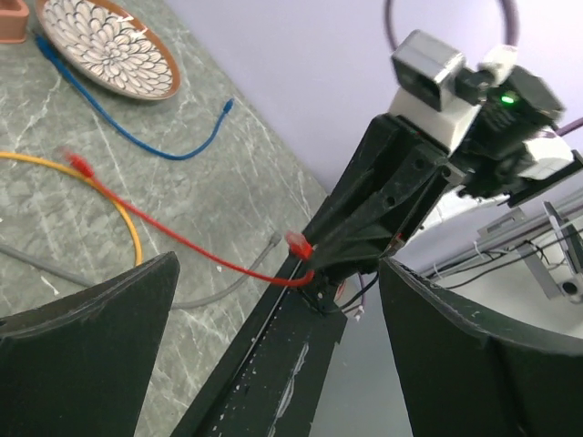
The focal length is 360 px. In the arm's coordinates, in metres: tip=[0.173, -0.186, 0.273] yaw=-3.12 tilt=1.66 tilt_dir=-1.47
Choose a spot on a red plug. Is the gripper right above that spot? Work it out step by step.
Red plug: pixel (301, 248)
Spot straight below the gripper: (67, 416)
Offset right in the picture ≈ 0.060 m
Offset up in the picture ≈ 0.077 m
Picture right, in the arm's axes = (cos(yaw), sin(yaw)) = (cos(-3.12), sin(-3.12)) = (-1.000, -0.022)
Picture up, in the arm's axes = (-sin(yaw), cos(yaw)) = (0.022, -1.000)
Move = offset right × picture right + offset up × picture up = 0.060 × (-1.000, -0.022) + 0.077 × (0.022, -1.000) = (-0.058, -0.078) m
New position = tip + move = (0.173, -0.186) + (-0.058, -0.078) = (0.115, -0.264) m
Length of the move = √((-0.058)² + (-0.078)²) = 0.097 m
Lined up (within 0.02 m)? 0.097 ≥ 0.02, so no
